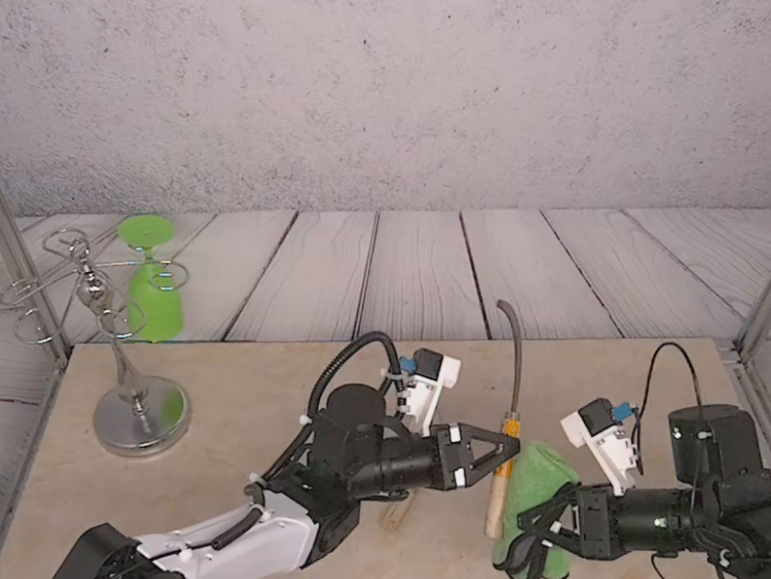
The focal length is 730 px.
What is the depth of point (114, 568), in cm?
52.8
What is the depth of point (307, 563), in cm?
67.0
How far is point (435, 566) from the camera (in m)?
0.97
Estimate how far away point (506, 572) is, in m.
0.77
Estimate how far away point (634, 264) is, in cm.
115.9
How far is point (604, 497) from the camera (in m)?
0.65
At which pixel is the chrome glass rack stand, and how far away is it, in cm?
(146, 418), 113.5 cm
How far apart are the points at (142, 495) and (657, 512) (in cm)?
71.4
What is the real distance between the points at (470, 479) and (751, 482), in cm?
25.3
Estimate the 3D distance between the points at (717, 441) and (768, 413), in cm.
72.7
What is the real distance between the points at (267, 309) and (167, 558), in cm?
74.5
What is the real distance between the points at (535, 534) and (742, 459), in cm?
20.2
